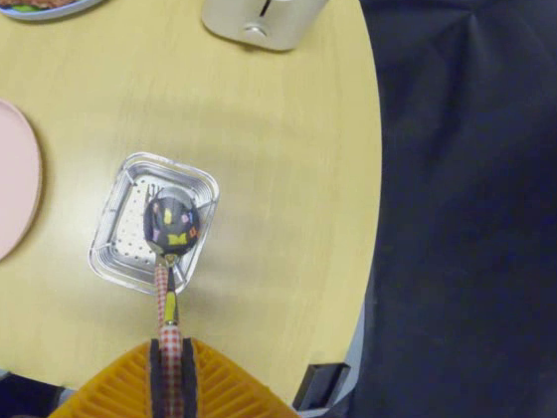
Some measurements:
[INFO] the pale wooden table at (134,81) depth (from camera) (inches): 11.8
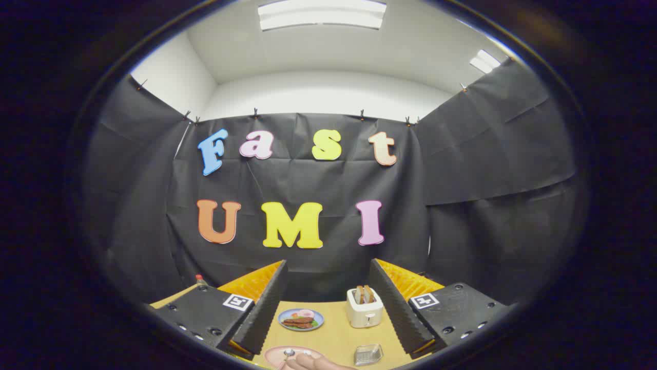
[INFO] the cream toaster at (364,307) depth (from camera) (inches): 17.6
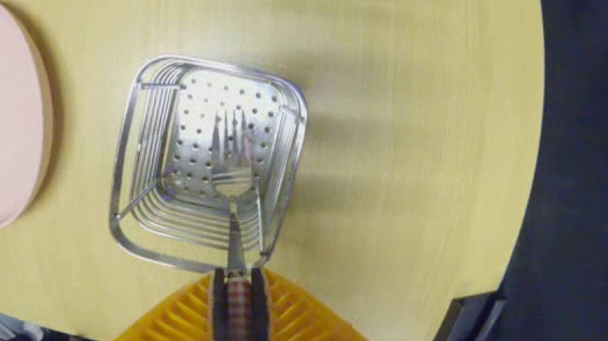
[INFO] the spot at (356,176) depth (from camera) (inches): 10.9
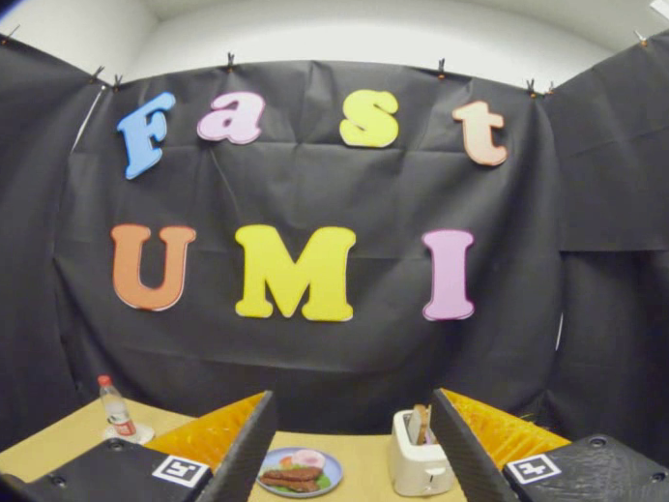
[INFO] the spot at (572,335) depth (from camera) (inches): 28.5
